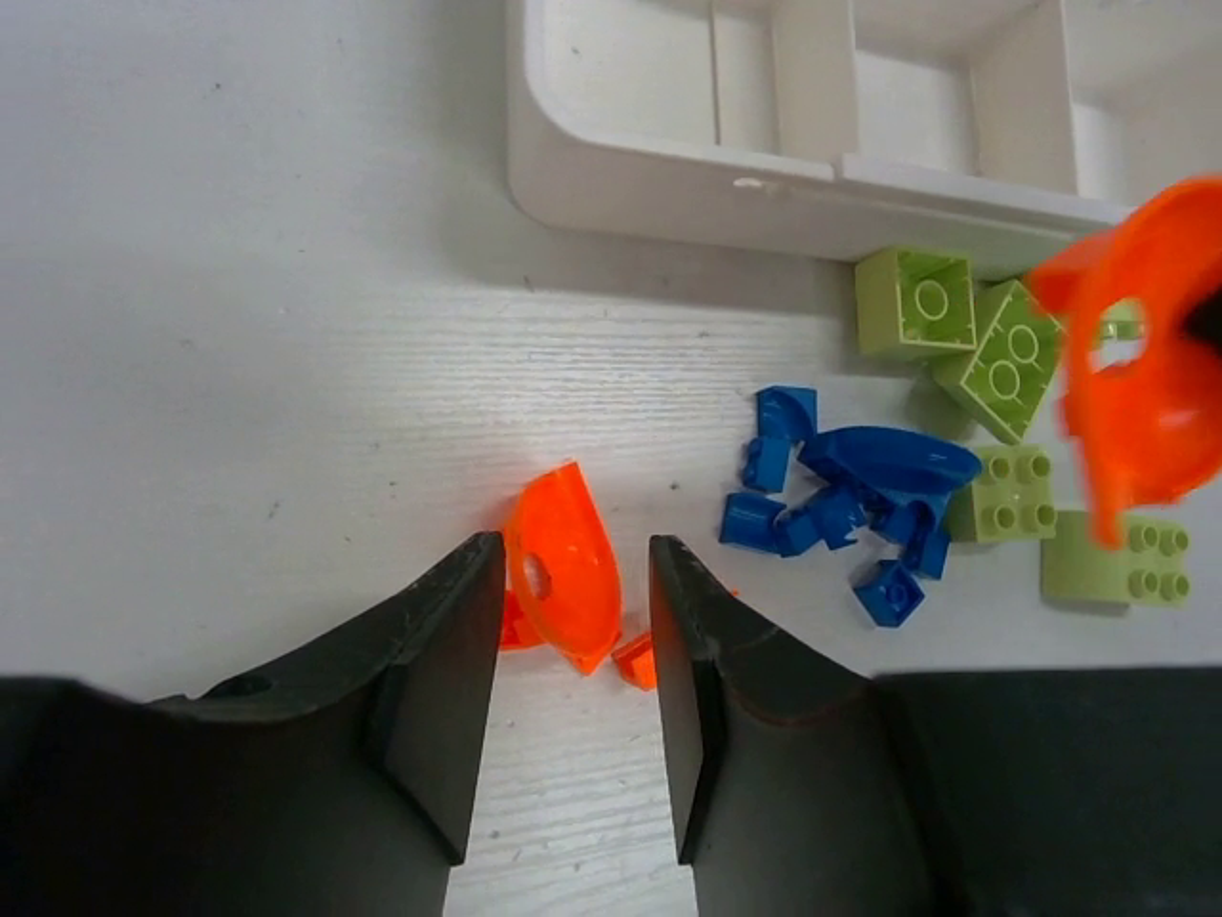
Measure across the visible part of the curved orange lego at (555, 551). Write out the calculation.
Real size ≈ 5.3 cm
Opposite edges: (530, 484), (597, 664)
Apparent size = √((597 - 530)² + (664 - 484)²) = 192 px
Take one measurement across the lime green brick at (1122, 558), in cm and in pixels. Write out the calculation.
Real size ≈ 5.0 cm
Opposite edges: (1041, 553), (1182, 562)
Apparent size = √((1182 - 1041)² + (562 - 553)²) = 141 px
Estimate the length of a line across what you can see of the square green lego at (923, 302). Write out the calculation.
Real size ≈ 3.6 cm
Opposite edges: (858, 306), (972, 300)
Apparent size = √((972 - 858)² + (306 - 300)²) = 114 px
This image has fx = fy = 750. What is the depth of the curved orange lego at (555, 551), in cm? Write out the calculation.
Distance from the camera = focal length · real size / apparent size = 750 · 5.3 / 192 = 20.7 cm
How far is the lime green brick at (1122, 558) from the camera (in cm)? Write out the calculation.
Distance from the camera = focal length · real size / apparent size = 750 · 5.0 / 141 = 26.6 cm
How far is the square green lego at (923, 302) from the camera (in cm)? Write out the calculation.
Distance from the camera = focal length · real size / apparent size = 750 · 3.6 / 114 = 23.7 cm
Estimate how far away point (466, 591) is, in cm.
11.1
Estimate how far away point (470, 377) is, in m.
0.206
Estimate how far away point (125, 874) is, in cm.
3.9
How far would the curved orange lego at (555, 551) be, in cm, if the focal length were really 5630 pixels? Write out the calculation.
Distance from the camera = focal length · real size / apparent size = 5630 · 5.3 / 192 = 155.4 cm
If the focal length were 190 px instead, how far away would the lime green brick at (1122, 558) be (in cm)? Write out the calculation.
Distance from the camera = focal length · real size / apparent size = 190 · 5.0 / 141 = 6.7 cm
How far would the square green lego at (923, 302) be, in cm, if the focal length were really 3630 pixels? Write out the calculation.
Distance from the camera = focal length · real size / apparent size = 3630 · 3.6 / 114 = 114.6 cm
